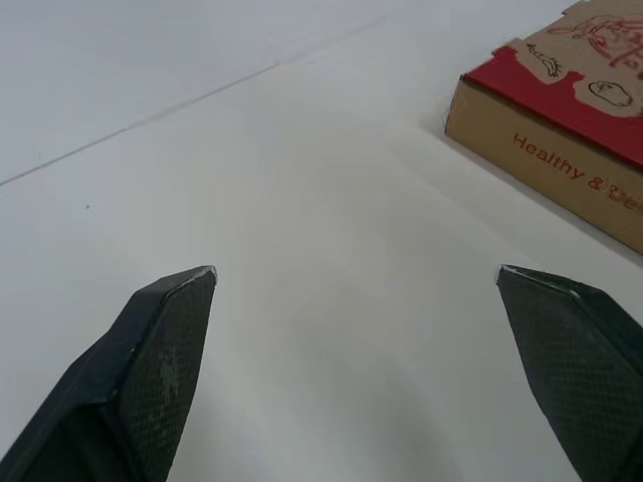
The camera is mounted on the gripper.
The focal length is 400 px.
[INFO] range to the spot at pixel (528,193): 0.234m
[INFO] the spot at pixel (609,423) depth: 0.061m
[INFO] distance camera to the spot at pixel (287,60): 0.309m
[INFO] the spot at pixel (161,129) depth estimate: 0.253m
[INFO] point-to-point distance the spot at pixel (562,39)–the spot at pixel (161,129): 0.274m
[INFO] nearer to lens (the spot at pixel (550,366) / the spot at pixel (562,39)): The spot at pixel (550,366)
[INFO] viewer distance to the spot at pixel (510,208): 0.226m
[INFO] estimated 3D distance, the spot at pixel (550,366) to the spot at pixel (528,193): 0.183m
